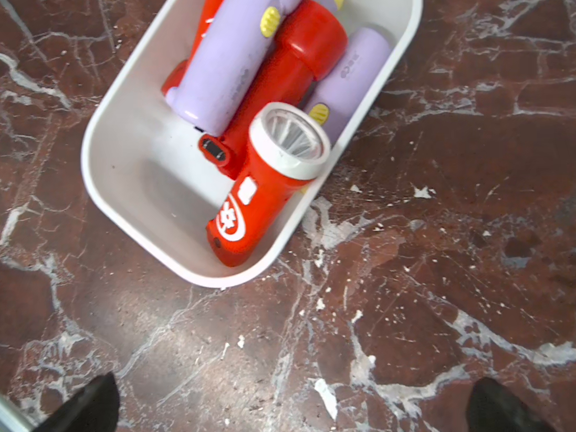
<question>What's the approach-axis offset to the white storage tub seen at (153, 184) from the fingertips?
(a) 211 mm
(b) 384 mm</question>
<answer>(a) 211 mm</answer>
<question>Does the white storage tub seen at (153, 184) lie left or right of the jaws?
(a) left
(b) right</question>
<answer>(a) left</answer>
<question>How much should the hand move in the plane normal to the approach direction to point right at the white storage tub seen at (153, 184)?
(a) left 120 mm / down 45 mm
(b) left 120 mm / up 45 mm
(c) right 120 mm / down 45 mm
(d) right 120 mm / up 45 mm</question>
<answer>(a) left 120 mm / down 45 mm</answer>
